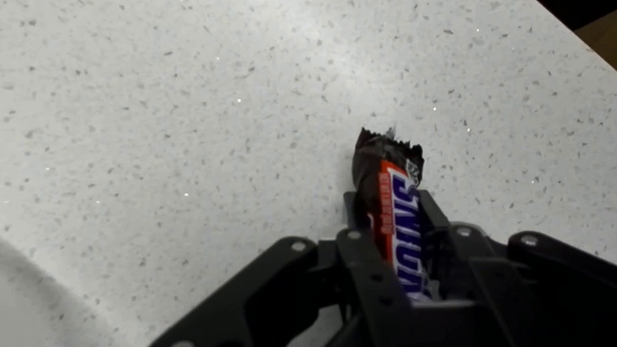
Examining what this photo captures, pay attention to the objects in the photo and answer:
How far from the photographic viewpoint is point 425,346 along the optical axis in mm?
74

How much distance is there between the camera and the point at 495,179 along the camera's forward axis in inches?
7.45

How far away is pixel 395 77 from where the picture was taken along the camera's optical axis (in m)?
0.19

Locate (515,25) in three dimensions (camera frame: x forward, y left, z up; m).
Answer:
(0.188, -0.100, 0.072)

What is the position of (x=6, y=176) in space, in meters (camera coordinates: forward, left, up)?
(0.186, 0.141, -0.001)

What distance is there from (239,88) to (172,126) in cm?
3.6

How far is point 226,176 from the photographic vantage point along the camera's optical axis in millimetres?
187

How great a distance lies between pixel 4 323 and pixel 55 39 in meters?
0.14

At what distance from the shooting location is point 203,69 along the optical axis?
18.7 cm

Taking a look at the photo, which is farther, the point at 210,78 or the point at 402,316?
the point at 210,78

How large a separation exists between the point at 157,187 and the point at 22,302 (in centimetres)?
8.3

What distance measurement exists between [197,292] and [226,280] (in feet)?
0.05

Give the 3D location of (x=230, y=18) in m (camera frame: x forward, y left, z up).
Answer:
(0.186, 0.037, 0.073)

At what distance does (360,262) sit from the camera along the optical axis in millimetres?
107

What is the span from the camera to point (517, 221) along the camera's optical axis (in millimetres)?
190

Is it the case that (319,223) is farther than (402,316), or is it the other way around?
(319,223)

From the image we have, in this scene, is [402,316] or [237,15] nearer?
[402,316]

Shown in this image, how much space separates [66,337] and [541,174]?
0.24 metres

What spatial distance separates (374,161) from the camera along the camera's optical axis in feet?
0.53

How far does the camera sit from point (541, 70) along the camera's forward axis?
0.19 meters

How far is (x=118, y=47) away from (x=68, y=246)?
0.10 meters
